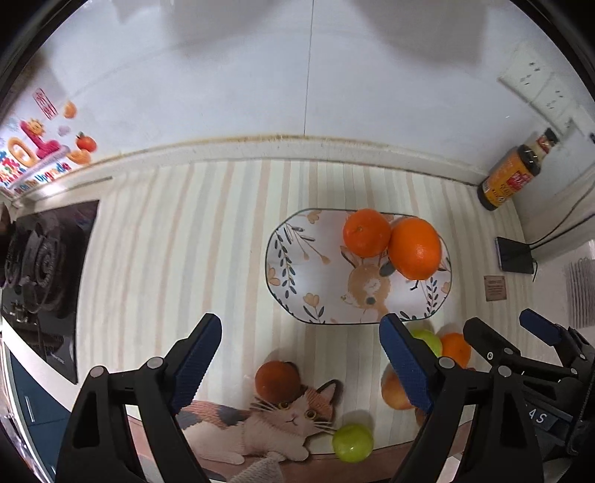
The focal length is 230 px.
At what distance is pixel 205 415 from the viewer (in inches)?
9.58

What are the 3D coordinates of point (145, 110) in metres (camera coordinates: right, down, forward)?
(-0.241, -0.223, 0.243)

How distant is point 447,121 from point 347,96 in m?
0.169

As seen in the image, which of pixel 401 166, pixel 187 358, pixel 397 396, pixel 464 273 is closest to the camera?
pixel 187 358

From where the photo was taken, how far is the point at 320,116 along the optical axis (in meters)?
0.295

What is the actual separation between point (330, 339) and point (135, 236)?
358 millimetres

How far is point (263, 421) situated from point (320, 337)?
0.146 metres

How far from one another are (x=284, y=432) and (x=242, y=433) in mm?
60

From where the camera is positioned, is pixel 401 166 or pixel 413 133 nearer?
pixel 413 133

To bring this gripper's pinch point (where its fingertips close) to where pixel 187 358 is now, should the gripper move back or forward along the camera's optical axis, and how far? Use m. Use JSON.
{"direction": "back", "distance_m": 0.053}

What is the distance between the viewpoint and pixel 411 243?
257 mm

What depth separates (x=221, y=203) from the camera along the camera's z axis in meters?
0.345

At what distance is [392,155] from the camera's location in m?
0.348

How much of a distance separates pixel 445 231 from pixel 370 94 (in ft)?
0.850

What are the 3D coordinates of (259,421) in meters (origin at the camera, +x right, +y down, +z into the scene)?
(-0.054, 0.231, 0.246)

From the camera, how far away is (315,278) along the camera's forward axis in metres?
0.304

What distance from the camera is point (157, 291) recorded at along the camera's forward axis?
29.7 centimetres

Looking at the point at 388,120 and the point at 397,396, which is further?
the point at 388,120

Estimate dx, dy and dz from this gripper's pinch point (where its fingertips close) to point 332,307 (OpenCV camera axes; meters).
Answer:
(0.043, 0.037, 0.158)

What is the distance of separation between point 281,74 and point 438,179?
347 millimetres

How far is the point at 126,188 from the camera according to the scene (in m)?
0.352

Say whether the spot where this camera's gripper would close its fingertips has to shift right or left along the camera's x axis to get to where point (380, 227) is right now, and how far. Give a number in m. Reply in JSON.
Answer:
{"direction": "right", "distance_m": 0.102}

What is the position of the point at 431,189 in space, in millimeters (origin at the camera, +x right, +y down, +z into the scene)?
(251, -119, 368)

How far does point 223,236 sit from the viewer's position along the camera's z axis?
32.8cm

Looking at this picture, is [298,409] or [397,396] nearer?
[397,396]

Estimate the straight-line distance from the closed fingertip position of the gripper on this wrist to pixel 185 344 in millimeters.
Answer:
68

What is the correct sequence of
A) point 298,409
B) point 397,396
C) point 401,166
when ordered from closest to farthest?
point 397,396, point 298,409, point 401,166
